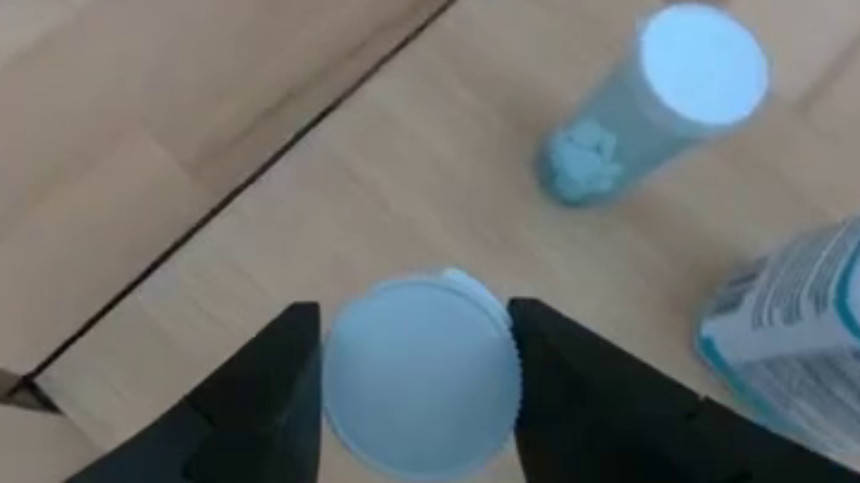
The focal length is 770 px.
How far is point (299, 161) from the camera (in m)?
0.198
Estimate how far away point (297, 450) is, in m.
0.080
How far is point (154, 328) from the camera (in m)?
0.181
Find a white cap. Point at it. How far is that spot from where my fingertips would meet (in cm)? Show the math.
Where the fingertips would meet: at (411, 331), depth ≈ 10.9 cm
White cap: at (419, 362), depth ≈ 9.8 cm
Forward = object depth - fingertip depth = 9.8 - 10.9 = -1.1 cm
Right of the fingertips ≈ 0.0 cm
Down from the fingertips ≈ 0.2 cm
Straight-line distance = √(forward² + right² + down²) = √((-1.1)² + 0.0² + 0.2²) = 1.1 cm
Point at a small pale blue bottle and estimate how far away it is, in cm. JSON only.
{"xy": [684, 87], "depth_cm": 14.7}
